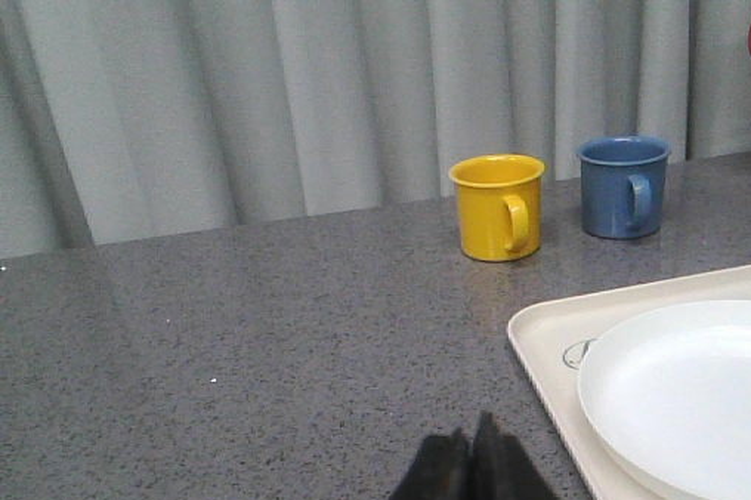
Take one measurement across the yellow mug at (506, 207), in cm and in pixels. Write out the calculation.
True size ≈ 6.8 cm
Edges: (457, 207), (540, 207)
Apparent size = 540 - 457 = 83 px
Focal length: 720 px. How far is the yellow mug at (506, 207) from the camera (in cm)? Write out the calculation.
Distance = focal length × true size / apparent size = 720 × 6.8 / 83 = 59.0 cm
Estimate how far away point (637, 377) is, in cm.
43.0
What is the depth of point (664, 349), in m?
0.452
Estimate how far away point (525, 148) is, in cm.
76.7
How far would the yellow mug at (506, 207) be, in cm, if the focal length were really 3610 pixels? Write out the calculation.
Distance = focal length × true size / apparent size = 3610 × 6.8 / 83 = 295.8 cm
